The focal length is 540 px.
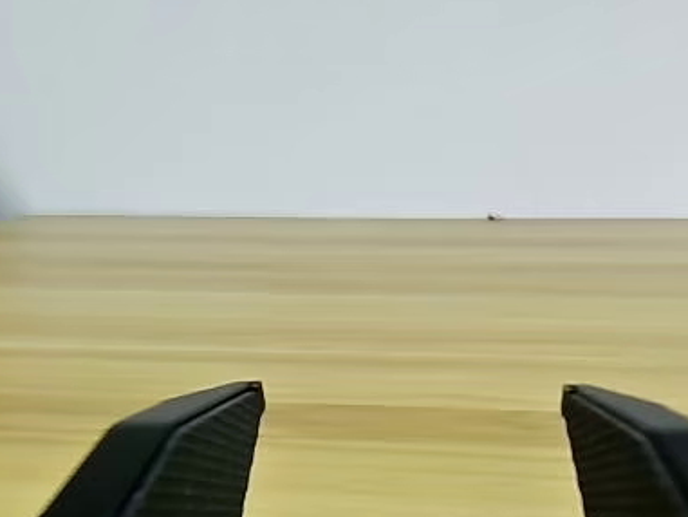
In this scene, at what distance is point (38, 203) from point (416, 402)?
2.340 feet

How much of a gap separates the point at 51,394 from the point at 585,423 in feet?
1.043

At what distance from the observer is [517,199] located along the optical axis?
0.675 metres

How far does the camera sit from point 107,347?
380 millimetres

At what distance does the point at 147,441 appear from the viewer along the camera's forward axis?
0.227ft

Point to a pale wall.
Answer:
[439, 37]

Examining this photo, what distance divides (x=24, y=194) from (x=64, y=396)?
1.950 ft

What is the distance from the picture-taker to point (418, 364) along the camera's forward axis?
0.334 metres

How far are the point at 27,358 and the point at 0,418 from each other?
7.7 cm

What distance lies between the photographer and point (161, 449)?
68mm

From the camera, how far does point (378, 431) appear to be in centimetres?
26.4

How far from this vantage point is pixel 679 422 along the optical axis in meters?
0.068

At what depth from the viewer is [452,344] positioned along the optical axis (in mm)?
357

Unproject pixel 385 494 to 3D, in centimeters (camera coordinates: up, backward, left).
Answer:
(-9.9, -21.8, -1.7)

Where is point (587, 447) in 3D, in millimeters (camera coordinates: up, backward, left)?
(-31, -83, -40)
